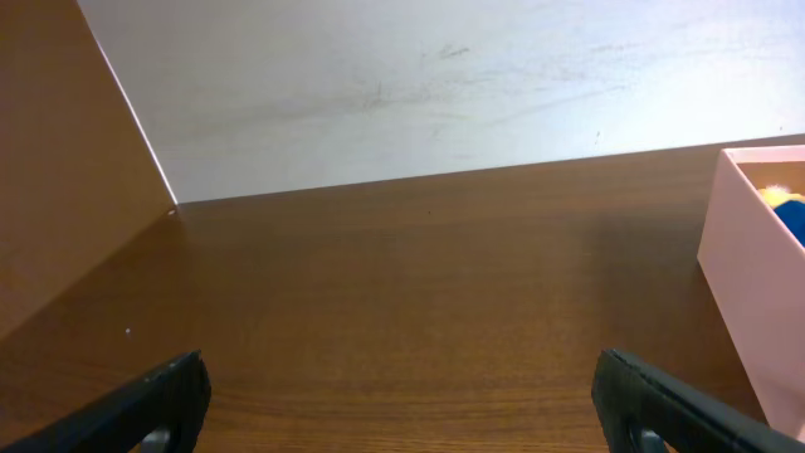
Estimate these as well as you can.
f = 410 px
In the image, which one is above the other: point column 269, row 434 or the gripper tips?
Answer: the gripper tips
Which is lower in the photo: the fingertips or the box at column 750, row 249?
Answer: the fingertips
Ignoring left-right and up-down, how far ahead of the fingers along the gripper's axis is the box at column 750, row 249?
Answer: 16 cm
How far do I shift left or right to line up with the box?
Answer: 22 cm right
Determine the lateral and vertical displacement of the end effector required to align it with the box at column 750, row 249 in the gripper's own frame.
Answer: 22 cm right; 5 cm down
